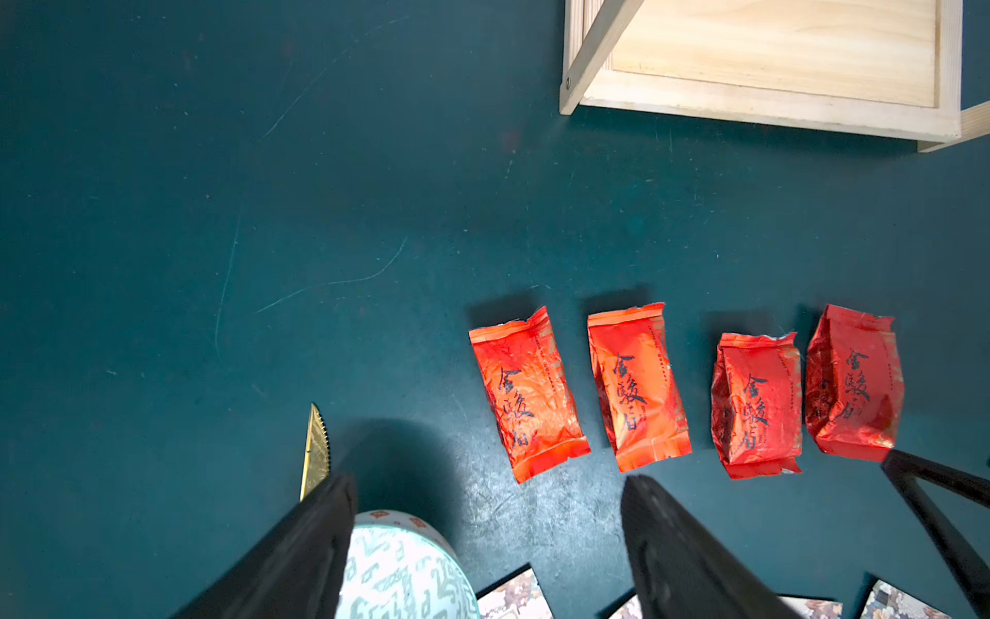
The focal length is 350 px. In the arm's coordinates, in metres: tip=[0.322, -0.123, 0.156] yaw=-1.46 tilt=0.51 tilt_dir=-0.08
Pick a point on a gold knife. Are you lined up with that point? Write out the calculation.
Gold knife: at (315, 450)
Going straight down, the gripper lands at: (468, 383)
Error right in the picture: about -0.101 m
Error up in the picture: about -0.039 m
Picture right, in the arm's axes = (cos(yaw), sin(yaw)) = (cos(-1.46), sin(-1.46)) = (0.111, -0.994)
Picture up, in the arm's axes = (-sin(yaw), cos(yaw)) = (0.994, 0.111)
Move = error right * picture right + error up * picture up = -0.101 * (0.111, -0.994) + (-0.039) * (0.994, 0.111) = (-0.050, 0.096) m
New position = tip + move = (0.322, -0.123) + (-0.050, 0.096) = (0.272, -0.027) m
Length of the move = sqrt((-0.050)^2 + 0.096^2) = 0.108 m
Lined up (within 0.02 m)? 0.108 >= 0.02, so no
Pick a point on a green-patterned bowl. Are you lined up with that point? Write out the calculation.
Green-patterned bowl: at (402, 574)
Going straight down, the gripper lands at: (468, 383)
Error right in the picture: about -0.043 m
Error up in the picture: about -0.115 m
Picture right, in the arm's axes = (cos(yaw), sin(yaw)) = (cos(-1.46), sin(-1.46)) = (0.111, -0.994)
Picture up, in the arm's axes = (-sin(yaw), cos(yaw)) = (0.994, 0.111)
Move = error right * picture right + error up * picture up = -0.043 * (0.111, -0.994) + (-0.115) * (0.994, 0.111) = (-0.119, 0.030) m
New position = tip + move = (0.322, -0.123) + (-0.119, 0.030) = (0.203, -0.093) m
Length of the move = sqrt((-0.119)^2 + 0.030^2) = 0.123 m
Lined up (within 0.02 m)? 0.123 >= 0.02, so no
